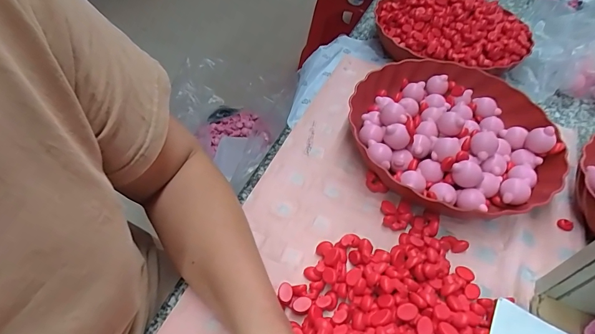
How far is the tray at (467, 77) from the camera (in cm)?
43.7
